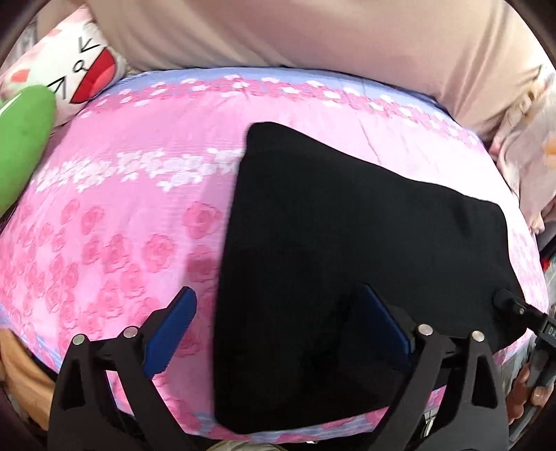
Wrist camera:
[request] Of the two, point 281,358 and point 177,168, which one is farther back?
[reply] point 177,168
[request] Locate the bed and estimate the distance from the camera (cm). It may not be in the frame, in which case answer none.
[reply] 139,215, 17.9 centimeters
